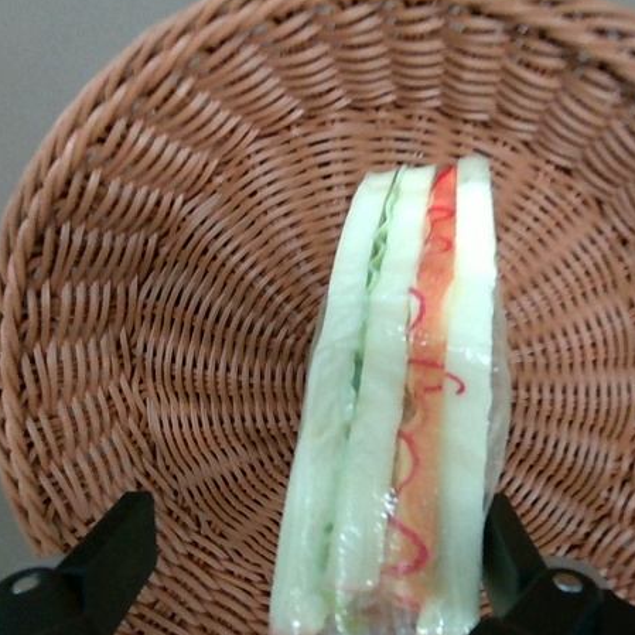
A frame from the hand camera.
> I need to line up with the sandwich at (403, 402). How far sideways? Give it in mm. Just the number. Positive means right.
23
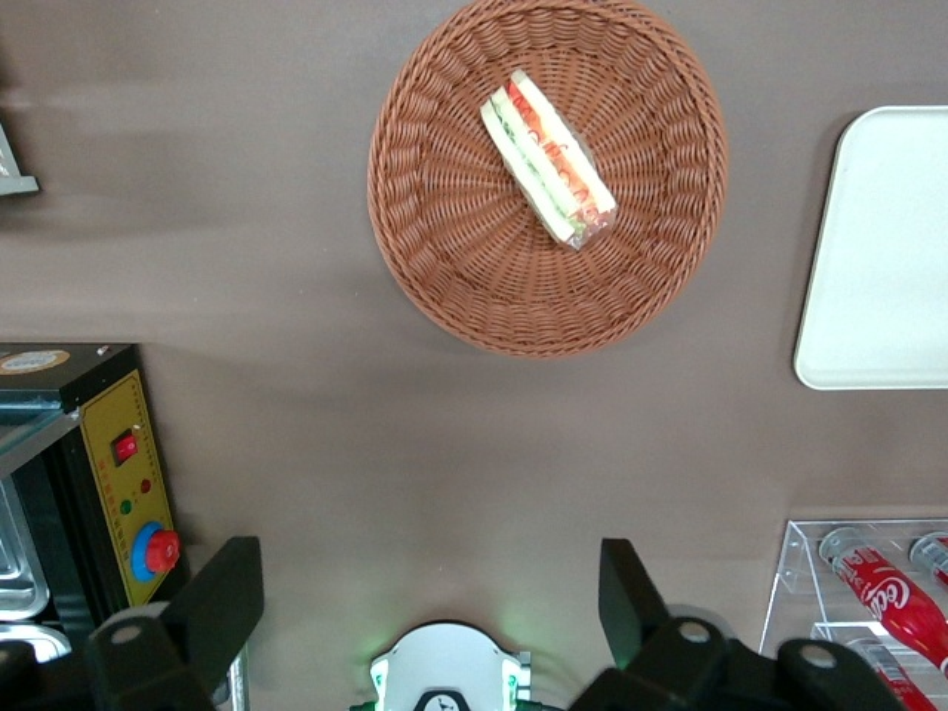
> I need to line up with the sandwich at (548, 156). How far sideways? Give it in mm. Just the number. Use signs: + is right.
67
